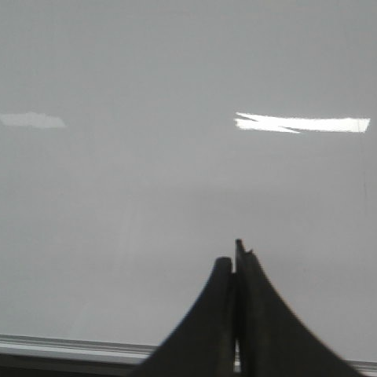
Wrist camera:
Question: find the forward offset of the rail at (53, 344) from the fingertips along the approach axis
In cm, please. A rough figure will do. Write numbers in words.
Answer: Nineteen centimetres

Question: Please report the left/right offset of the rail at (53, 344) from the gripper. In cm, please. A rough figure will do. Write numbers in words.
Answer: Seventeen centimetres to the left

